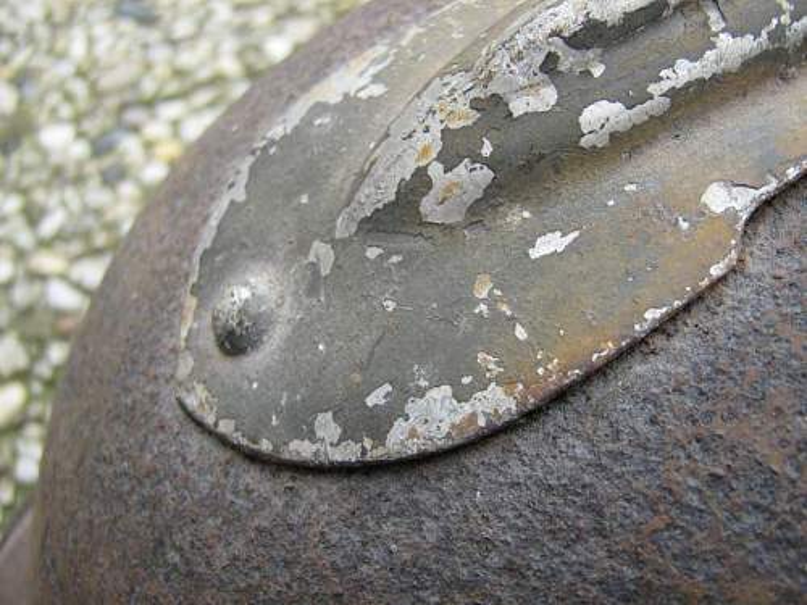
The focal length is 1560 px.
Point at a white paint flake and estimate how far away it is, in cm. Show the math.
Pixel: (446, 417)
Opposite edges: (386, 439), (509, 396)
Apparent size = sqrt((509 - 386)^2 + (439 - 396)^2) = 130 px
Physical size ≈ 1.8 cm
Distance = focal length * physical size / apparent size = 1560 * 1.8 / 130 = 21.6 cm
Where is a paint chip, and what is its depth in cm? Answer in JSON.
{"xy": [552, 244], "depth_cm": 22.2}
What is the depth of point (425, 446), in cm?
21.8
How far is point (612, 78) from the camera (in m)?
0.22
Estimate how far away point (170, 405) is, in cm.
24.3
